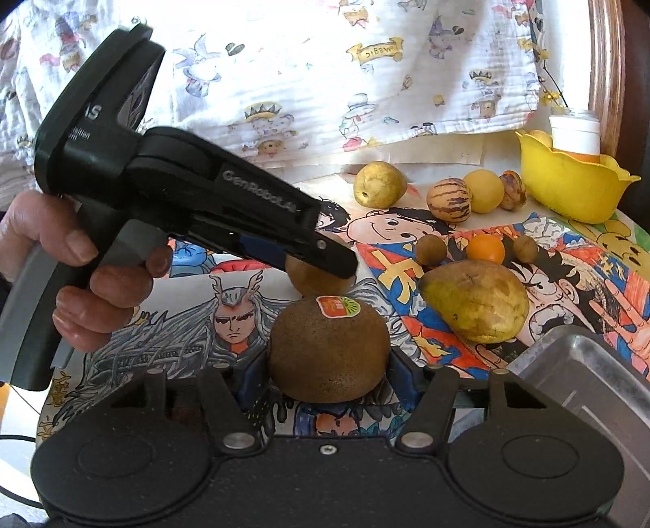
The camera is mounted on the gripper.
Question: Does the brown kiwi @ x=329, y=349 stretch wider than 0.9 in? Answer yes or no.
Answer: yes

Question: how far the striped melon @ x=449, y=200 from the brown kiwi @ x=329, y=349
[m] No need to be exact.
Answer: About 0.24 m apart.

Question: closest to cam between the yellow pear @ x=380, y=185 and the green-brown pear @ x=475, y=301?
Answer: It's the green-brown pear.

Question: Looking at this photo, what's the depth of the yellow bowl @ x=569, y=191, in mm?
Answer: Roughly 298 mm.

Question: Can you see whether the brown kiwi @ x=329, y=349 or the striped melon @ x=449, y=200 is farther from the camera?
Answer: The striped melon, by depth.

